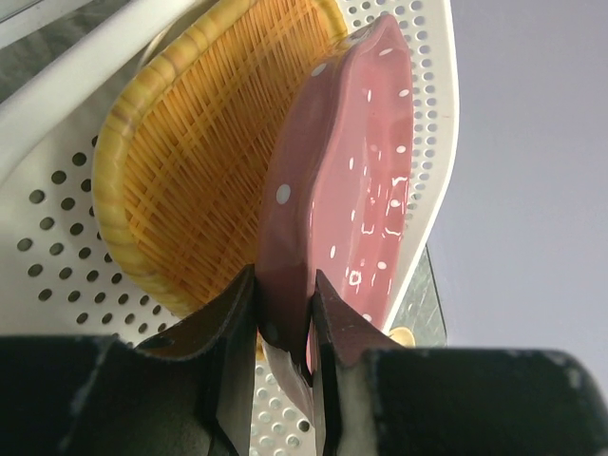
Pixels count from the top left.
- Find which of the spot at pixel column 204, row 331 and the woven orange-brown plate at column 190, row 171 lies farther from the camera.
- the woven orange-brown plate at column 190, row 171
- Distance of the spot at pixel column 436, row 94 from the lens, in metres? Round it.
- approximately 0.33 metres
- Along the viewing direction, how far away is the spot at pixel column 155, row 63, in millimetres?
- approximately 144 millimetres
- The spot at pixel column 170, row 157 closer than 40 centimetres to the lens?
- yes
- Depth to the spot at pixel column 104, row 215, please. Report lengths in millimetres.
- approximately 138 millimetres
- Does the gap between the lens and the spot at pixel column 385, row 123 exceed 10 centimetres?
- yes
